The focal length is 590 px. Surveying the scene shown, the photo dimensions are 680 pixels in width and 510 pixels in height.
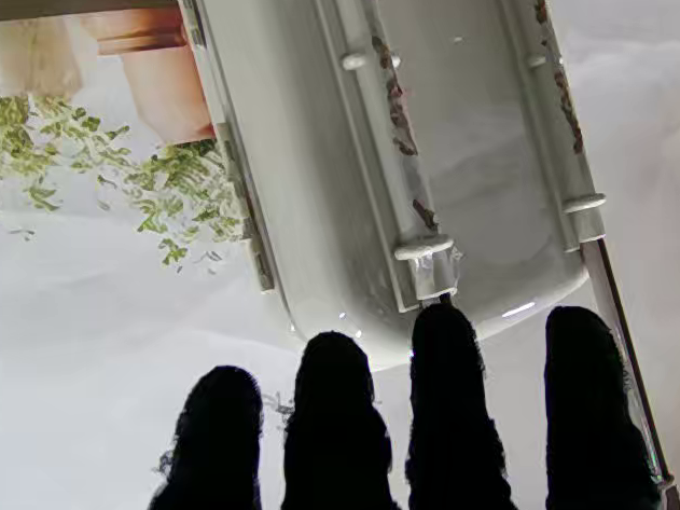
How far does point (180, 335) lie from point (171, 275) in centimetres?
4.6

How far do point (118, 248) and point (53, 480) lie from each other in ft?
0.56

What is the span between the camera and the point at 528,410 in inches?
19.54

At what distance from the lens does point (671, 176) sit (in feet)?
1.84

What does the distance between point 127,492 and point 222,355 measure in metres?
0.12

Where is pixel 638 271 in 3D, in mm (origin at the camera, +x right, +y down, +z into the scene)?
(297, 16, 555)

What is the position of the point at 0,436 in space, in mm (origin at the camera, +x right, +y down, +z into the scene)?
(-235, 127, 445)

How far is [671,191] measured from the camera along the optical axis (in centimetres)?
56.1

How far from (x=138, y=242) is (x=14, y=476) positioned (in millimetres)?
182

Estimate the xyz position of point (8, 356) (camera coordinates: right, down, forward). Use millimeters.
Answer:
(-234, 72, 451)

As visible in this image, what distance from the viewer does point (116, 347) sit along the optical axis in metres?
0.46

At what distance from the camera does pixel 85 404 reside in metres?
0.46

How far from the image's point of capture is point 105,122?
1.510 ft

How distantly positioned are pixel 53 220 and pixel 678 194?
0.56m

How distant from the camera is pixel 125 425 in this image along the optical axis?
1.494 ft

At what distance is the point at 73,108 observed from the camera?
45.7 centimetres

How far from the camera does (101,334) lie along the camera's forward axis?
461 millimetres

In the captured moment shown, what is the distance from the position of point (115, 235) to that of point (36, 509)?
0.654 feet
